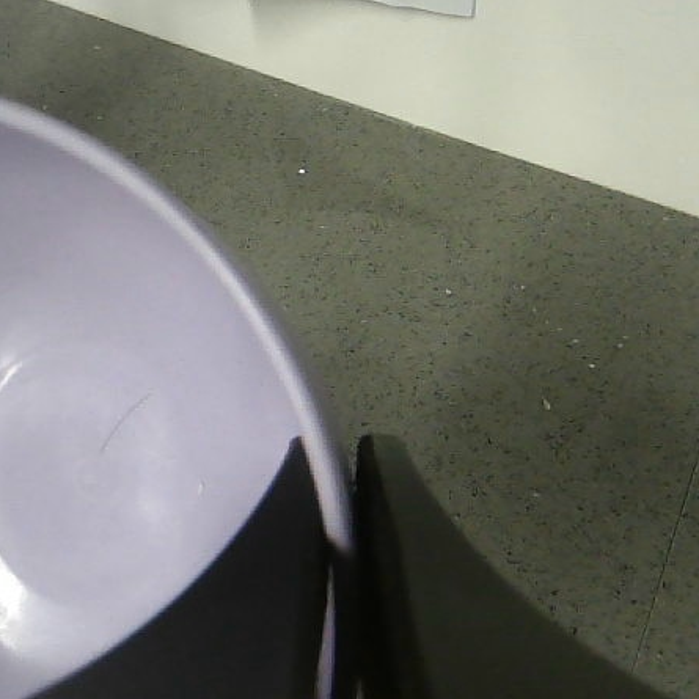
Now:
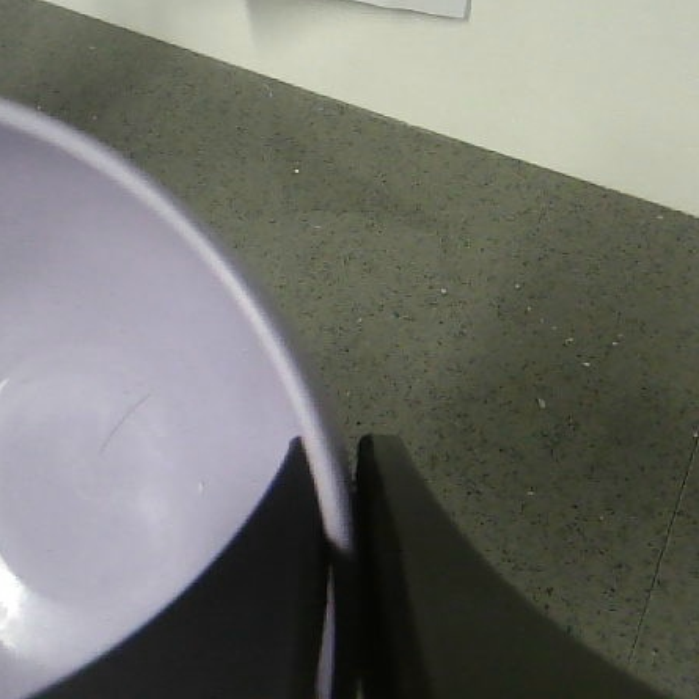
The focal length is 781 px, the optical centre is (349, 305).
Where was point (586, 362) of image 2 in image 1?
[591, 363]
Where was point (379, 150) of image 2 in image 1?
[384, 150]
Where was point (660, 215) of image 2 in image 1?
[666, 217]
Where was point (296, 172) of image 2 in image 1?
[301, 172]
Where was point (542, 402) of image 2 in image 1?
[547, 404]
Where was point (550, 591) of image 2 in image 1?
[555, 593]
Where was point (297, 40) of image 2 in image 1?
[302, 40]
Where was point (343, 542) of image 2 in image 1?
on the gripper
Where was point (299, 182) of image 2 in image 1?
[304, 183]
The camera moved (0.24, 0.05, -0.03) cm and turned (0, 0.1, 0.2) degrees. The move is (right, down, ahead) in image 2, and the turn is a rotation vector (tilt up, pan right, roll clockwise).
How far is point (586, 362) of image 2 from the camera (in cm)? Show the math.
Same point in image 1: (591, 363)
Lens distortion: small
With the camera's turn undone = (591, 363) rotated by (0, -0.1, -0.2) degrees = (590, 362)
Disparity in x = 590 - 586 = 4 px, too small to triangulate
Estimated depth: about 52.2 cm
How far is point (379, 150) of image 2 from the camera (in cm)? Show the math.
Same point in image 1: (384, 150)
Lens distortion: small
With the camera's turn undone = (384, 150) rotated by (0, -0.1, -0.2) degrees = (382, 150)
Disparity in x = 382 - 379 = 3 px, too small to triangulate
Estimated depth: about 63.8 cm
